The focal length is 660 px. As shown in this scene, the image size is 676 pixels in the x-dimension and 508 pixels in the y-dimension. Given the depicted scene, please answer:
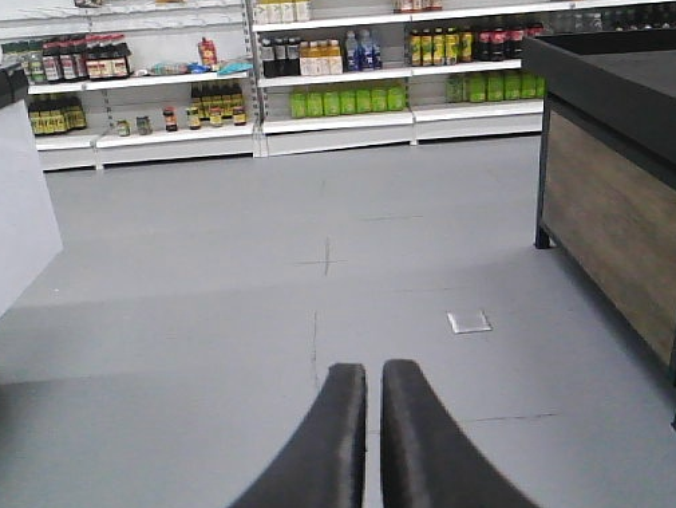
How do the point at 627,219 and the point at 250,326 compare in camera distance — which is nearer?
the point at 627,219

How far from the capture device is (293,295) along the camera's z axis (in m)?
2.253

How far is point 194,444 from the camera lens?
1591 mm

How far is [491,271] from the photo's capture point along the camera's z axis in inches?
90.32

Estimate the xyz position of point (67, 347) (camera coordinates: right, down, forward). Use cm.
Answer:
(-81.5, 28.3, 205.9)

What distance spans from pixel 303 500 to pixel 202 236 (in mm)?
2806

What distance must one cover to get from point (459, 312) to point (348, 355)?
1.308 ft

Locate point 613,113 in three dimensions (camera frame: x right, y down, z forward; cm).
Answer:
(64.3, -32.9, 152.5)

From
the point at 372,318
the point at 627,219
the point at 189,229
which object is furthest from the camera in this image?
the point at 189,229

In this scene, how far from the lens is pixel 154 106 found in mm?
4088

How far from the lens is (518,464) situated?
4.668 feet

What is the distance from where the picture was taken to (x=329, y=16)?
3975 mm

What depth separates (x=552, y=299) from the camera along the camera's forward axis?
6.785ft

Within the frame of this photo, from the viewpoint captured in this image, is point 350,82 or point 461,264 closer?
point 461,264

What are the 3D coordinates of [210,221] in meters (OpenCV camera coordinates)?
(-0.563, -0.143, 2.967)

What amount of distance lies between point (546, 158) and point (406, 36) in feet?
6.598

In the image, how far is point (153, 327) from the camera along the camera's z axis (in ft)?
6.981

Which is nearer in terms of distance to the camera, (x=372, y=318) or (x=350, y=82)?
(x=372, y=318)

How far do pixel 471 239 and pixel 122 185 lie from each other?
1982mm

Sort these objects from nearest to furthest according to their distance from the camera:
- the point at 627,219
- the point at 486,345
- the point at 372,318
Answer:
the point at 627,219
the point at 486,345
the point at 372,318

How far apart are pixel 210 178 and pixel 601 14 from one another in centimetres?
245.3

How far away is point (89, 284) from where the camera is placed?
2464mm

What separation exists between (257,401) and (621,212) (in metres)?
1.047
